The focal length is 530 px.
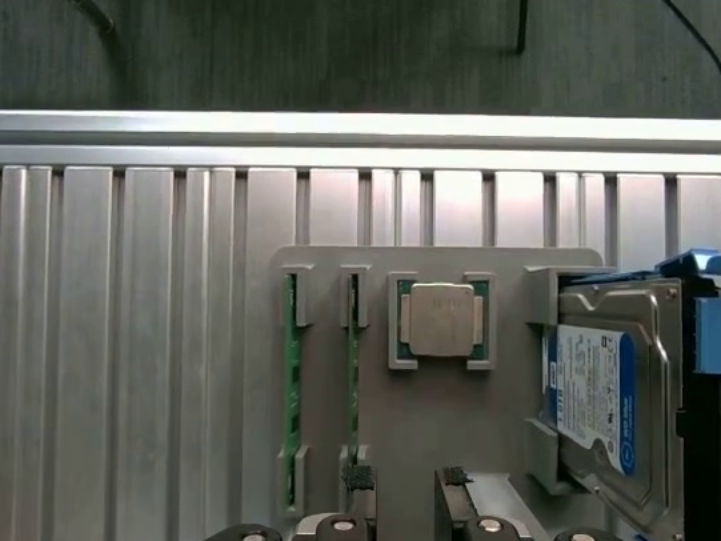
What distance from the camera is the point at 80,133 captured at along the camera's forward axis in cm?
34.8

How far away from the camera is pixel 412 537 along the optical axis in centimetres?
31.6

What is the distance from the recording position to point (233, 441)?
331mm

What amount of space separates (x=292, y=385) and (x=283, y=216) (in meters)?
0.11

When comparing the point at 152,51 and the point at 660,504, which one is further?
the point at 152,51

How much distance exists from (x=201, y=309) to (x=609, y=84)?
1.19m

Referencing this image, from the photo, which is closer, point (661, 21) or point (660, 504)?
point (660, 504)

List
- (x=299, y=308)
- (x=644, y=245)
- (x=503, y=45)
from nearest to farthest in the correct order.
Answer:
(x=299, y=308) < (x=644, y=245) < (x=503, y=45)

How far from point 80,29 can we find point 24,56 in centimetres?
14.1

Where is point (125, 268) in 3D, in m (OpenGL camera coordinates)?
(-0.150, 0.001, -0.340)

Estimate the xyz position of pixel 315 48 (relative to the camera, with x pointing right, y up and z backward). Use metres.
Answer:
(-0.102, 0.506, -1.210)

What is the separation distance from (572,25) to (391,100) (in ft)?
1.52

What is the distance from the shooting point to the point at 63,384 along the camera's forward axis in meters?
0.34

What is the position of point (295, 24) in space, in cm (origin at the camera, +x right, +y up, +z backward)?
(-14.9, 56.2, -121.6)

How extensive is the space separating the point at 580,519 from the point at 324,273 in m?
0.22

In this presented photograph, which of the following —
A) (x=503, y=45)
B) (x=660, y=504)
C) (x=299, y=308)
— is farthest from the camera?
(x=503, y=45)

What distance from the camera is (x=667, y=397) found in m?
0.18

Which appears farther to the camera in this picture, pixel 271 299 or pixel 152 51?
pixel 152 51

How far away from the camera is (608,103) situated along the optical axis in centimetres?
119.5

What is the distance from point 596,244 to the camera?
1.092 ft

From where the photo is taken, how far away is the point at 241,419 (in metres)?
0.33

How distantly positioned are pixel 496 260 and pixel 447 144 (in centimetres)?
8.4

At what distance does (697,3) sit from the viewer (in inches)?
47.96
